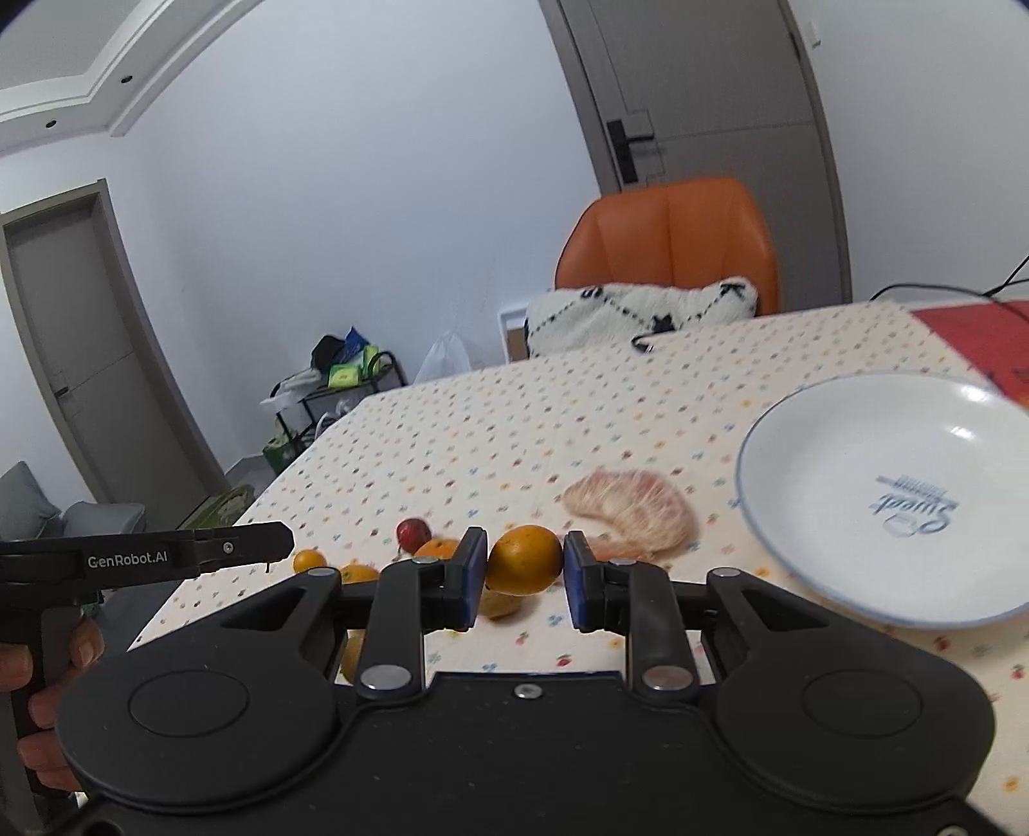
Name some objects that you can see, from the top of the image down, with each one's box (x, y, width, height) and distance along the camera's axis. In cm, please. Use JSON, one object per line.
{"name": "gray door", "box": [560, 0, 288, 310], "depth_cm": 130.9}
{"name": "orange leather chair", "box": [555, 178, 224, 136], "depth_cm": 86.6}
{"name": "black and white blanket", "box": [527, 278, 231, 79], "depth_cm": 93.8}
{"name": "white plastic bag", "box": [414, 331, 58, 54], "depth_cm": 171.2}
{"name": "black metal rack", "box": [271, 351, 137, 105], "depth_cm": 197.6}
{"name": "peeled pomelo segment", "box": [562, 468, 135, 84], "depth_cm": 26.4}

